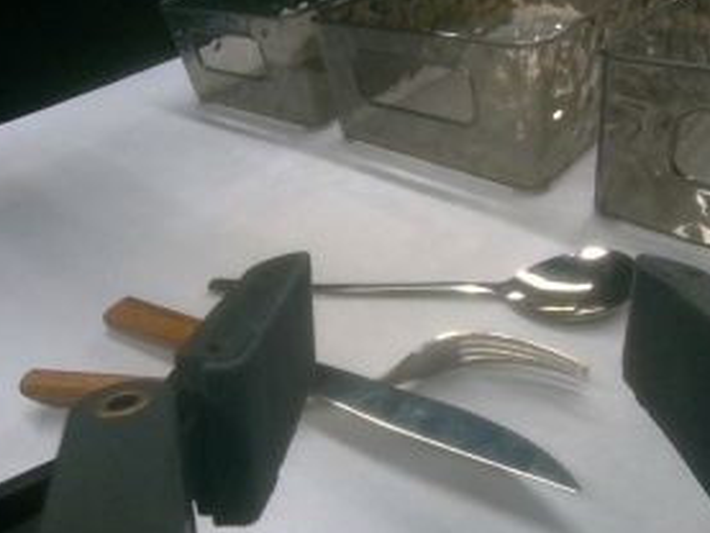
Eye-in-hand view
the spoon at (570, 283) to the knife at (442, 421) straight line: 0.077 m
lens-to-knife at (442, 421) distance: 0.167 m
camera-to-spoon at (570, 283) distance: 0.202 m
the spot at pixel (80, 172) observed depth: 0.401 m
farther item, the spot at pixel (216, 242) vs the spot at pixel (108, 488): the spot at pixel (216, 242)
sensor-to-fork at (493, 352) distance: 0.184 m
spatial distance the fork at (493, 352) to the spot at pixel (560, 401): 0.027 m
